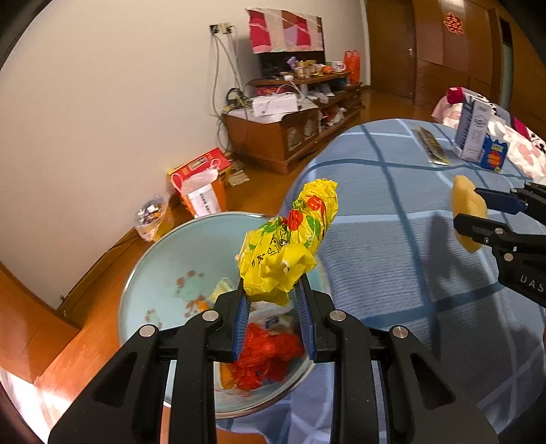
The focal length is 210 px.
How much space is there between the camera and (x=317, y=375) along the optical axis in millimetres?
129

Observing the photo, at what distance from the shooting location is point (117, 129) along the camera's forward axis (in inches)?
31.81

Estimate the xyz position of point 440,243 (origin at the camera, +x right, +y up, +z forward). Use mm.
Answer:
(170, -19, 165)

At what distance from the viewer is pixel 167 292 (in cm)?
25.4

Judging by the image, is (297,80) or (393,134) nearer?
(393,134)

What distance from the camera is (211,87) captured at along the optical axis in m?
1.126

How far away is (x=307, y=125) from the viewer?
4.309 feet

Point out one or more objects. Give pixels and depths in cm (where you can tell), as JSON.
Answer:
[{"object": "red crinkled mass", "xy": [266, 359], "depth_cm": 24.0}, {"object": "yellow sponge", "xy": [468, 202]}, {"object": "blue checked bedspread", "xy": [392, 239], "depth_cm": 17.8}, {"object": "crumpled yellow plastic bag", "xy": [288, 239]}, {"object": "pale blue trash bin", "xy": [154, 273], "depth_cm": 23.2}]

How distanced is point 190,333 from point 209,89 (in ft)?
4.757

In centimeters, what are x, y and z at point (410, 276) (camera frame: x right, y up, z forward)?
(11.6, -4.4, 14.8)

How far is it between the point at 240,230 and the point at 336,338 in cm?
20.6

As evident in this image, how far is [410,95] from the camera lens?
8.508ft

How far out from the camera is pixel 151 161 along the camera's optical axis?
105.3 centimetres

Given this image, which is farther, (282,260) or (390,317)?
(390,317)

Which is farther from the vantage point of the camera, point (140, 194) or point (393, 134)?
point (140, 194)

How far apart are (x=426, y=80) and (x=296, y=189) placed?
345.7 centimetres

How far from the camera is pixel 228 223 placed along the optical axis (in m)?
0.255

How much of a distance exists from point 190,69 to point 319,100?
2.912ft
